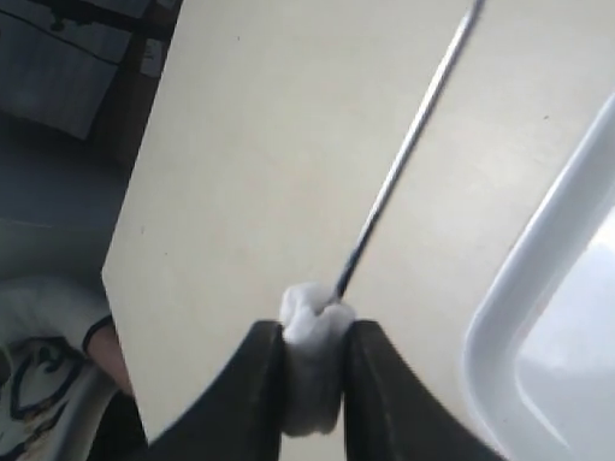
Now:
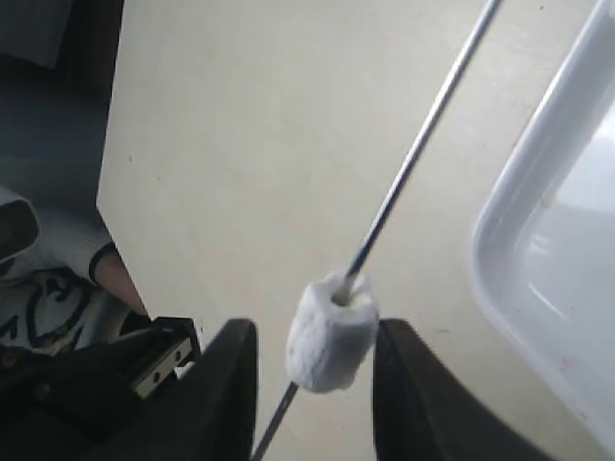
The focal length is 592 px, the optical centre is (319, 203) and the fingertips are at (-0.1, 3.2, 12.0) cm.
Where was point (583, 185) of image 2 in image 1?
[578, 292]
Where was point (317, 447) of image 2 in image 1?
out of view
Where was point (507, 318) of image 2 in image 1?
[491, 423]
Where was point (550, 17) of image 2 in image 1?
[554, 127]
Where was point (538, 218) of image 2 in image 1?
[532, 324]
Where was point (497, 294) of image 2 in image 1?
[487, 400]
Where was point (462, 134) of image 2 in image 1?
[462, 233]
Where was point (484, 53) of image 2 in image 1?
[488, 156]
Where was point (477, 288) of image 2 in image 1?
[466, 389]
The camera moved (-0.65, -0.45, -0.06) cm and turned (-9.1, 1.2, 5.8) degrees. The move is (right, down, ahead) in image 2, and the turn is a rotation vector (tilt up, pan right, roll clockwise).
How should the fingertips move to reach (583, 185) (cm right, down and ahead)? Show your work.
Match in image 1: (578, 292)
Lens distortion: small
With the camera's turn undone = (578, 292) rotated by (9.1, -1.2, -5.8) degrees = (564, 172)
Shift in x = 564 - 583 = -19 px
Pixels from centre = 564 - 319 = 245 px
Depth = (focal length * move right - pixels from centre * move ahead) / shift = (592 * (-0.65) - 245 * (-0.06)) / (-19) = (-384.8 - (-14.7)) / (-19) = -370.1 / (-19) = 19.5 cm
Right of the camera = (x - centre x) * depth / focal length = (583 - 319) * 19.5 / 592 = 8.7 cm
Down from the camera = (y - centre y) * depth / focal length = (185 - 203) * 19.5 / 592 = -0.6 cm
Offset = (right, down, depth) - fingertips = (8.7, -0.6, 19.5) - (-0.1, 3.2, 12.0) = (8.8, -3.8, 7.5) cm
Would closing now pinch that exact spot? no
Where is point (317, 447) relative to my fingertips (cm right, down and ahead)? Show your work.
Match in image 1: out of view, so can't triangulate
Depth by eye: about 34.1 cm
Right of the camera = (x - centre x) * depth / focal length = (317 - 319) * 34.1 / 592 = -0.1 cm
Down from the camera = (y - centre y) * depth / focal length = (447 - 203) * 34.1 / 592 = 14.1 cm
Offset = (right, down, depth) - fingertips = (-0.1, 14.1, 34.1) - (-0.1, 3.2, 12.0) = (0.0, 10.9, 22.1) cm
Would closing now pinch that exact spot? no
